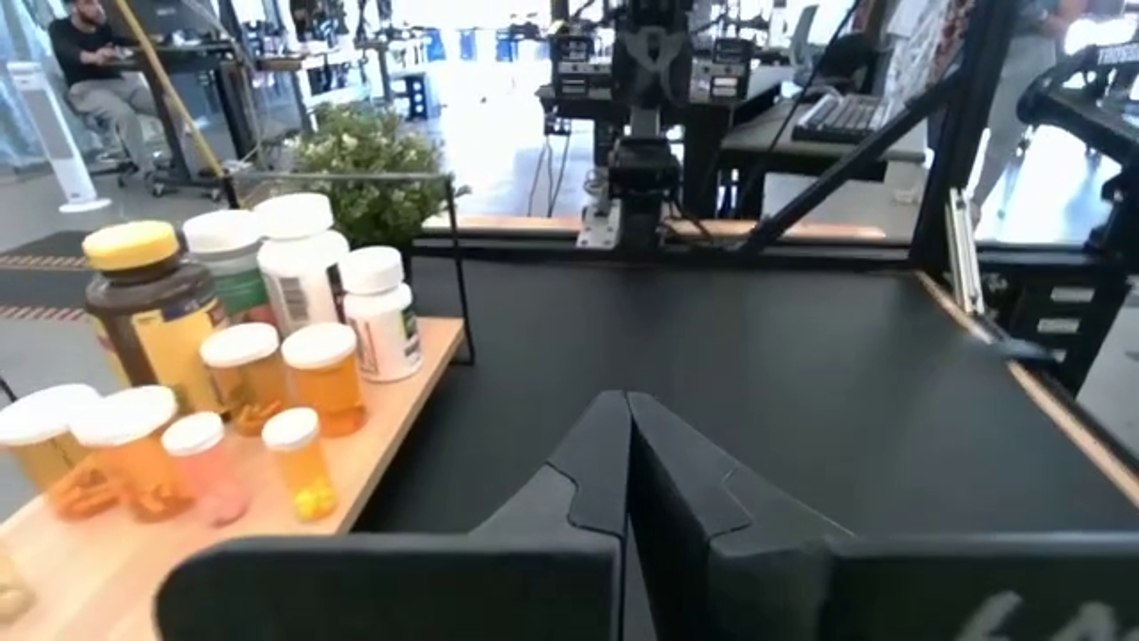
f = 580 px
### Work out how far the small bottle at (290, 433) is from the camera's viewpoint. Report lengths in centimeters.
Along the camera's viewing axis, the small bottle at (290, 433) is 30.1 centimeters out.

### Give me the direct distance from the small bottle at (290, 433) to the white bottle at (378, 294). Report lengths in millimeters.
The white bottle at (378, 294) lies at a distance from the small bottle at (290, 433) of about 146 millimeters.

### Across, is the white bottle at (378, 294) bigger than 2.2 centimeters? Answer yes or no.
Yes.

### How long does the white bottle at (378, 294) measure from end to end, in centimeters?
The length of the white bottle at (378, 294) is about 10.3 centimeters.

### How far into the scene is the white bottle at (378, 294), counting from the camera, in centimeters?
From the viewpoint of this photo, the white bottle at (378, 294) is 42.3 centimeters away.

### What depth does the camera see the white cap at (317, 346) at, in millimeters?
The estimated depth of the white cap at (317, 346) from the camera is 369 millimeters.

